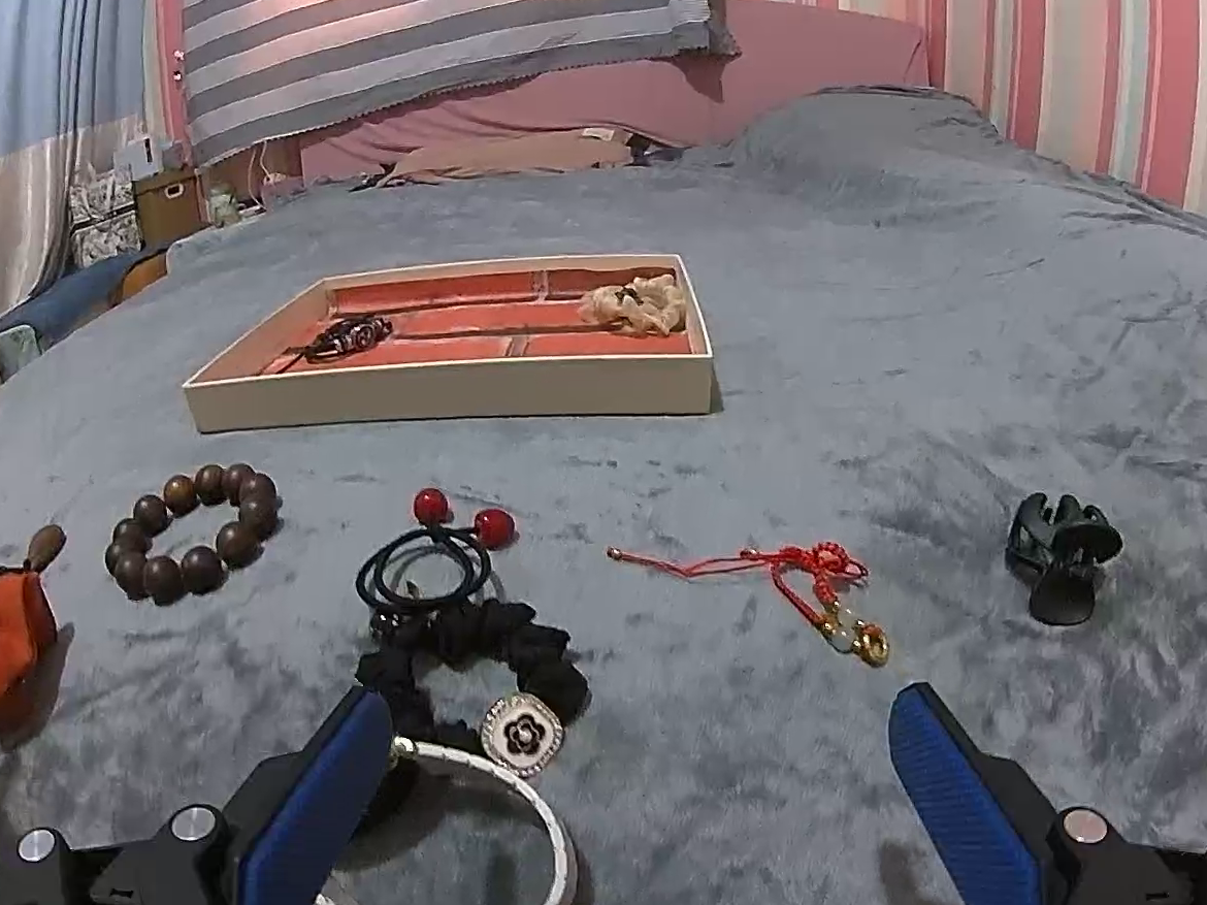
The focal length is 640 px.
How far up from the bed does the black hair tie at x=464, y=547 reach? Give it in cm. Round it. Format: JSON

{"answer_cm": 2}

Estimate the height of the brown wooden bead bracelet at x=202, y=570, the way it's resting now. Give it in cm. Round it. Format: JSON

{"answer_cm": 2}

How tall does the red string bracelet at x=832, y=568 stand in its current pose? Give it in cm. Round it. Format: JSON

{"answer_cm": 2}

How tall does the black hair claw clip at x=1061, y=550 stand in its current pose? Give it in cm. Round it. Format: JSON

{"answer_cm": 4}

